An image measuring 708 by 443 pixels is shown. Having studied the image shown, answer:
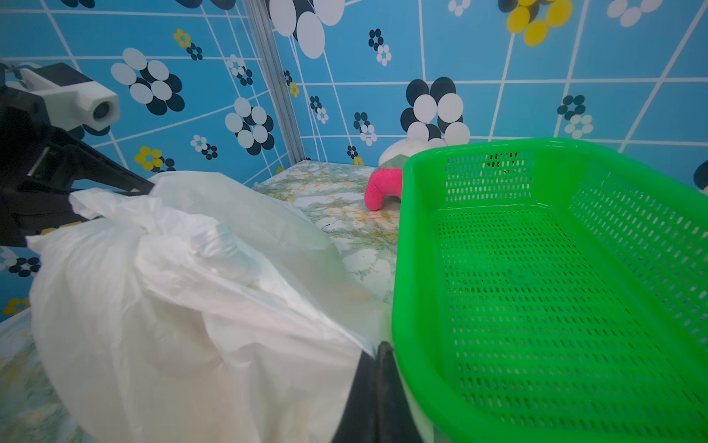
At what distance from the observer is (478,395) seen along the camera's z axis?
20.1cm

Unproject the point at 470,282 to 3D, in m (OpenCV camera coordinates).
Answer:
(0.116, 0.077, 0.297)

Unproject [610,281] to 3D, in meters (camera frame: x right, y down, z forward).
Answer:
(0.258, 0.069, 0.270)

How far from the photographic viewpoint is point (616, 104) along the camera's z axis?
0.387m

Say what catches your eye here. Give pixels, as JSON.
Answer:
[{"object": "knot", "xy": [144, 230]}]

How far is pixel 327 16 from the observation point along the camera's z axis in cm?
57.2

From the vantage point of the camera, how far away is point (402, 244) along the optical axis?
22.2cm

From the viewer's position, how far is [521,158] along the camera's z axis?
1.254ft

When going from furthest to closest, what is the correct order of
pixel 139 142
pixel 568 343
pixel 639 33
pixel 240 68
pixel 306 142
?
pixel 306 142 > pixel 240 68 > pixel 139 142 > pixel 639 33 > pixel 568 343

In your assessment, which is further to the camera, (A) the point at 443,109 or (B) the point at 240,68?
(B) the point at 240,68

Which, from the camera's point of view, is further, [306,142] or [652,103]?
[306,142]

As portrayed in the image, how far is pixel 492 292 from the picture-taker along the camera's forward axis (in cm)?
27.9

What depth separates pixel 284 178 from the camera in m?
0.664

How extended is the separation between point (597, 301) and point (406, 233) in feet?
0.682

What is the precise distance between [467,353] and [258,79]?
2.558ft

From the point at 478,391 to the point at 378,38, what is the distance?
60.0cm

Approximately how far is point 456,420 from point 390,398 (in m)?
0.073

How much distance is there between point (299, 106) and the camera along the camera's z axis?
74.0cm
